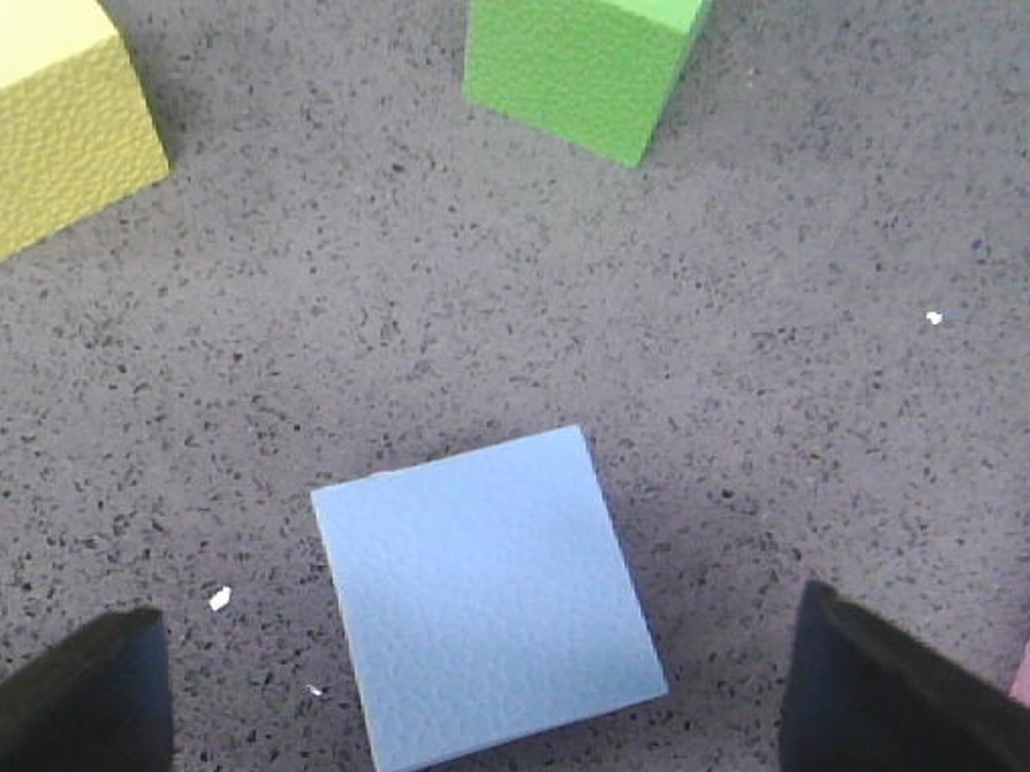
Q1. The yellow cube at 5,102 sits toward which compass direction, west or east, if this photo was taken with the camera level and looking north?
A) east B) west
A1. B)

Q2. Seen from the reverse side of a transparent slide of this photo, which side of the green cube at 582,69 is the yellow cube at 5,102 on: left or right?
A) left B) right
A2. B)

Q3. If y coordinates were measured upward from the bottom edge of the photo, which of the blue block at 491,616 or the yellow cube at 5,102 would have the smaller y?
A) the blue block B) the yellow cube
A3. A)

